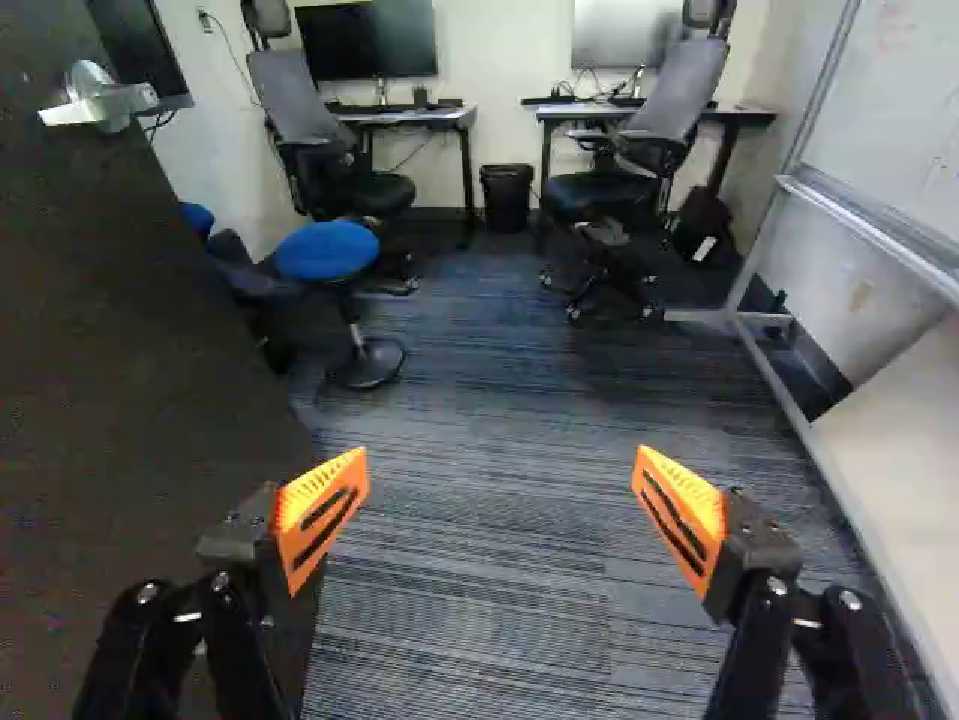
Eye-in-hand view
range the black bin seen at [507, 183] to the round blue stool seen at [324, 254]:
1.7 meters
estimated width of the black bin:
0.3 meters
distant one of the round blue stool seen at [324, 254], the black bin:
the black bin
